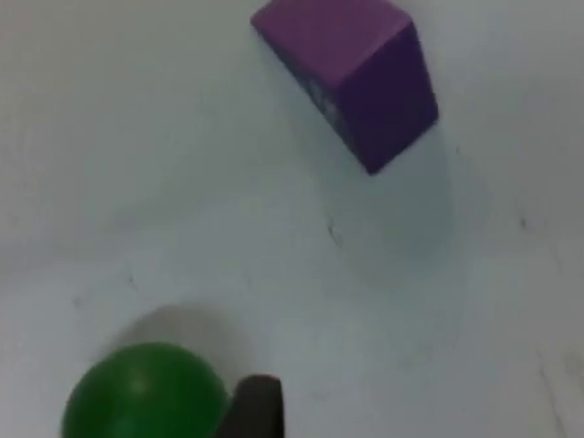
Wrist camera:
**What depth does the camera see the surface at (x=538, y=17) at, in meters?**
0.250 meters.

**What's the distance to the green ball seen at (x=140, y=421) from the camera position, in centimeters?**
About 19.0 centimeters from the camera.

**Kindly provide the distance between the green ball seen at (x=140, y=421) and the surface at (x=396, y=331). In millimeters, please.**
87 millimeters

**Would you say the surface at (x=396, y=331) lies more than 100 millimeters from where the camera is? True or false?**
true

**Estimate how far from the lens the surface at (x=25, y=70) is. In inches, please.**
It's 8.6 inches away.

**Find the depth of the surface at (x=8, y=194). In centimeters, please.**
Approximately 21.9 centimeters.

